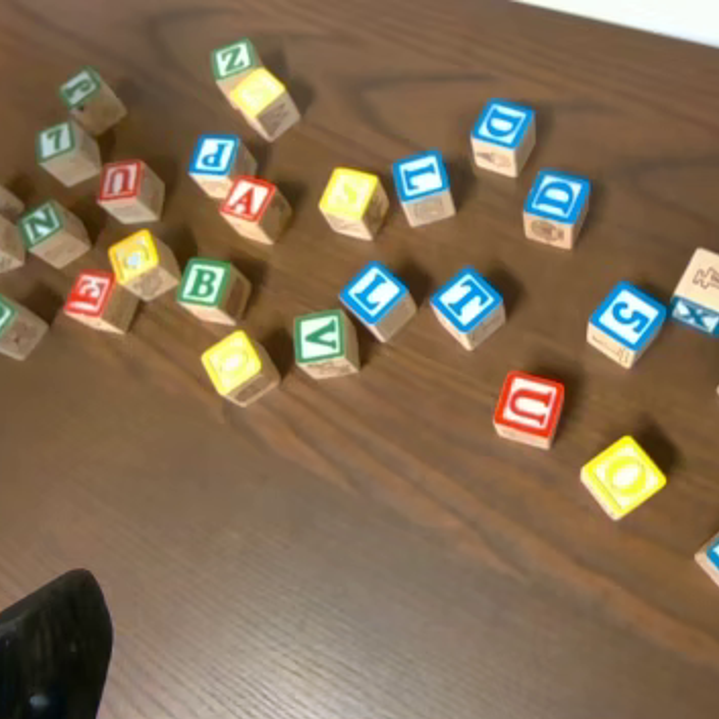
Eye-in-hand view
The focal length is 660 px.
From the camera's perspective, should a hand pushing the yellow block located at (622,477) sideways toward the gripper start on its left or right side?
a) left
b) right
b
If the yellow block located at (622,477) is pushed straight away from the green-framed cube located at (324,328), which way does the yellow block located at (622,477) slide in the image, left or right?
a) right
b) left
a
